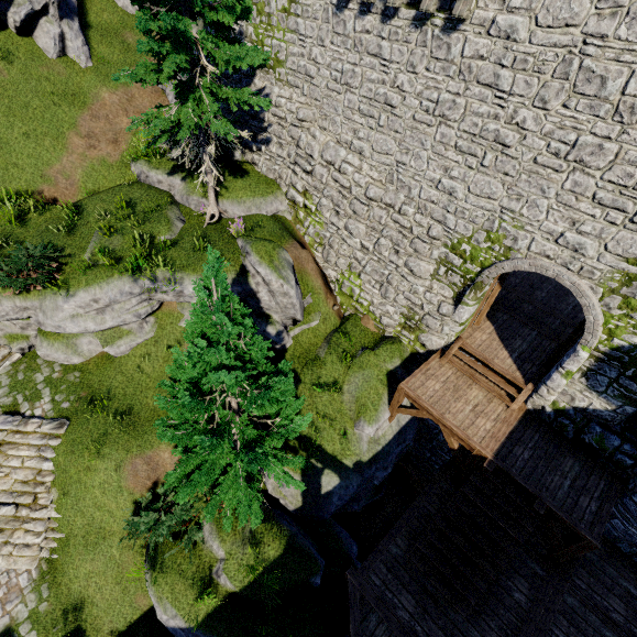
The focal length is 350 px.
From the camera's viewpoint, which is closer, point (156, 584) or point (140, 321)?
point (156, 584)

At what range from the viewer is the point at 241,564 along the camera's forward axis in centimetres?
950

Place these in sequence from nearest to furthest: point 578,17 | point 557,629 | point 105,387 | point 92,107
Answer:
point 578,17
point 557,629
point 105,387
point 92,107

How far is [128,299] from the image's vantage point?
11.4 m

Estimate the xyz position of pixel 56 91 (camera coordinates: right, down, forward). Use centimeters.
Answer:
(-1133, -978, 1533)

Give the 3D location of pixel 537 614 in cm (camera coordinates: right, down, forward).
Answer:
(566, 767, 900)

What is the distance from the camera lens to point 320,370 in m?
12.8

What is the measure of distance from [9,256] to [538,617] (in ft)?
62.3

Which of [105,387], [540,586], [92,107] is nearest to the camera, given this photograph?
[540,586]

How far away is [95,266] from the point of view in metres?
11.5

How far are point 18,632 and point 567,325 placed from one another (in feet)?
65.5

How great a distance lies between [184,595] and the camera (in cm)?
910

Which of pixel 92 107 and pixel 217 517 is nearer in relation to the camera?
pixel 217 517

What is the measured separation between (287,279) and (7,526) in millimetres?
10849

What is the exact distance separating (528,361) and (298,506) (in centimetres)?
904

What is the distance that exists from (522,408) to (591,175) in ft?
22.3

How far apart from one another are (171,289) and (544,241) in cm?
1081

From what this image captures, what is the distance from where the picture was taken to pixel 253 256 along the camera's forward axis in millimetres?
11657

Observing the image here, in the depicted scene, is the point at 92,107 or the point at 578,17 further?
the point at 92,107

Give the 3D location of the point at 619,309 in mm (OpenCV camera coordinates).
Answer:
(7149, -192, 8438)

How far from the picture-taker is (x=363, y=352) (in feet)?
42.4

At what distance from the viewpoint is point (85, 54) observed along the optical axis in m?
16.2

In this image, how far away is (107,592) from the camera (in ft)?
31.7
